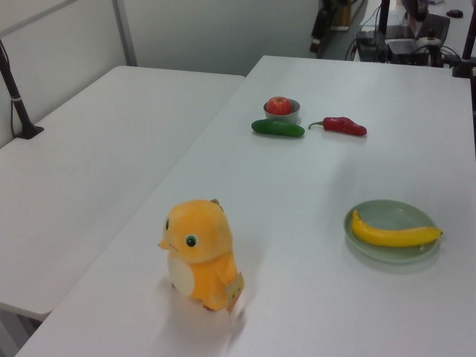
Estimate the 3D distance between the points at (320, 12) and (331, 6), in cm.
3.4
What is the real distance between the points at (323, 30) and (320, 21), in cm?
2.3
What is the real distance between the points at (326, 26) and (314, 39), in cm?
3.9
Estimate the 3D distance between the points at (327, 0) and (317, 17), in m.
0.045
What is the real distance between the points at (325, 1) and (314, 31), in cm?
6.9
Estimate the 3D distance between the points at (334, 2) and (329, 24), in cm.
5.1
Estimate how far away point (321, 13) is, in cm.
102.5
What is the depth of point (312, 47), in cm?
108.9
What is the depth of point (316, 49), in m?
1.089
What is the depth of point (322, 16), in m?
1.026
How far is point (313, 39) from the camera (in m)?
1.084
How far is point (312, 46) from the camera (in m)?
1.089
